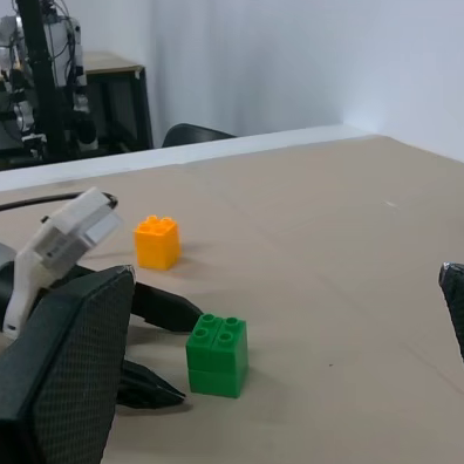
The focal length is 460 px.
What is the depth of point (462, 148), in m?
0.685
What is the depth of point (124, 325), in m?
0.092
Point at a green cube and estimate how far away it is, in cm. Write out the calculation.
Position in the image: (217, 356)
Opposite edges: (217, 316), (217, 395)
Size in the image = 395 − 316 = 79 px
Physical size ≈ 4.7 cm
Depth = focal length × physical size ÷ size in the image = 460 × 4.7 ÷ 79 = 27.4 cm
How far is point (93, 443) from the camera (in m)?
0.075
